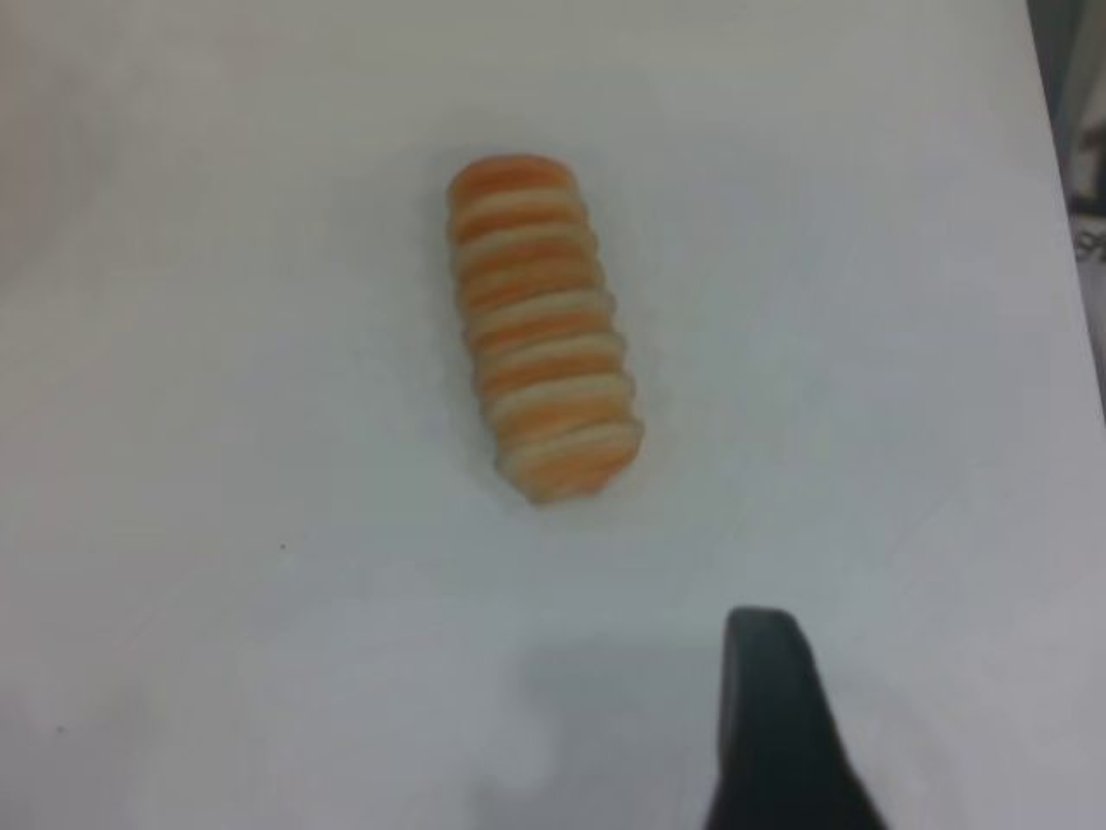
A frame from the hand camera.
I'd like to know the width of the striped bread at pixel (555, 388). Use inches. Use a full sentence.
The striped bread at pixel (555, 388) is roughly 2.4 in across.

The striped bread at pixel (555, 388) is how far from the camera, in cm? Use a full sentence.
The striped bread at pixel (555, 388) sits 41.0 cm from the camera.

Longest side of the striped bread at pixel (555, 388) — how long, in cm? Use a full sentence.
The object referred to as the striped bread at pixel (555, 388) is roughly 14.6 cm long.

